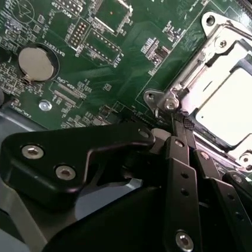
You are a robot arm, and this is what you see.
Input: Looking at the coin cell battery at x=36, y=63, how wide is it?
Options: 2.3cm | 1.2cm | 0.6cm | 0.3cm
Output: 2.3cm
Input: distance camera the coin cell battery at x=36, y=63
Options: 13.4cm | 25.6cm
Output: 13.4cm
